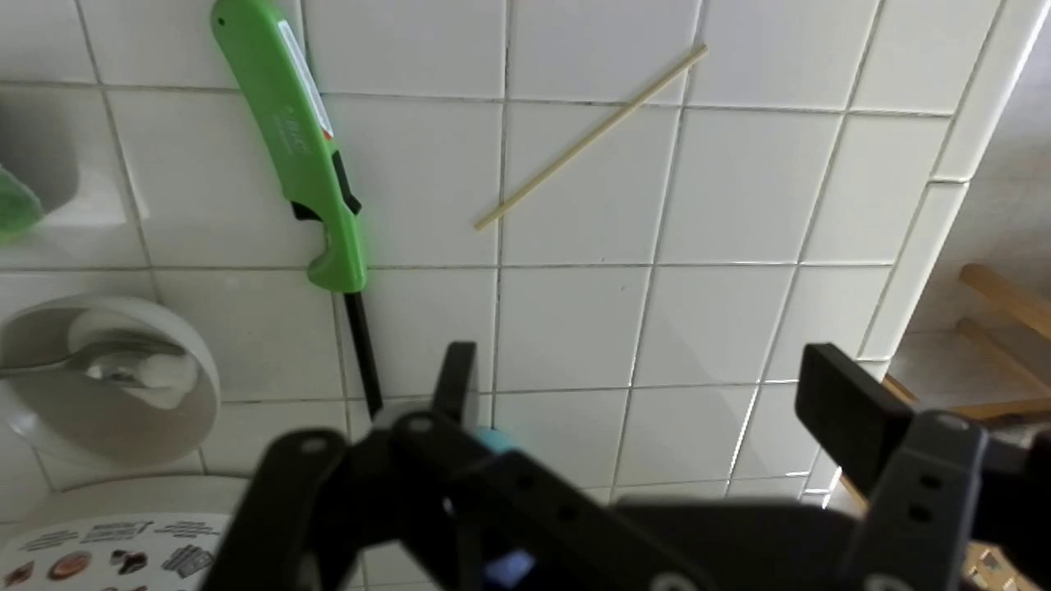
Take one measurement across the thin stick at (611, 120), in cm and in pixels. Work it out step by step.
True size ≈ 18.1 cm
Opposite edges: (476, 229), (705, 46)
Size in pixels = √((705 - 476)² + (229 - 46)²) = 293 px
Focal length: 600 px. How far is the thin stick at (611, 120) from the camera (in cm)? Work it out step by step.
Depth = focal length · true size / size in pixels = 600 · 18.1 / 293 = 37.1 cm
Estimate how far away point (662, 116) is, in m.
0.381
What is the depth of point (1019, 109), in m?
1.408
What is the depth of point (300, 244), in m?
0.393
